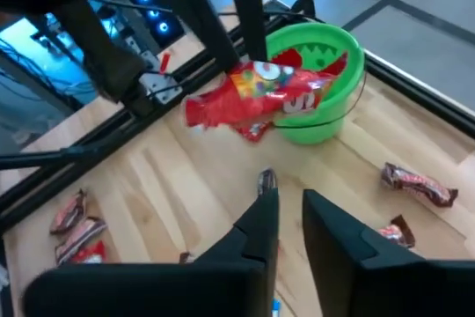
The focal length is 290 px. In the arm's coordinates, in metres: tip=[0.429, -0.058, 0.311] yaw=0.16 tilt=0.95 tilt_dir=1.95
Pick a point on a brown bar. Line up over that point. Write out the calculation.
Brown bar: at (419, 186)
Where the gripper would land: (347, 295)
Error right in the picture ~ 0.113 m
Error up in the picture ~ 0.127 m
Picture right, in the arm's axes = (cos(yaw), sin(yaw)) = (cos(0.16), sin(0.16)) = (0.987, 0.159)
Picture up, in the arm's axes = (-sin(yaw), cos(yaw)) = (-0.159, 0.987)
Move = error right * picture right + error up * picture up = 0.113 * (0.987, 0.159) + 0.127 * (-0.159, 0.987) = (0.091, 0.143) m
Goal = tip + move = (0.429, -0.058) + (0.091, 0.143) = (0.520, 0.085) m
Distance to move = sqrt(0.091**2 + 0.143**2) = 0.169 m
Lined up to begin with (within 0.02 m)? 0.169 >= 0.02, so no
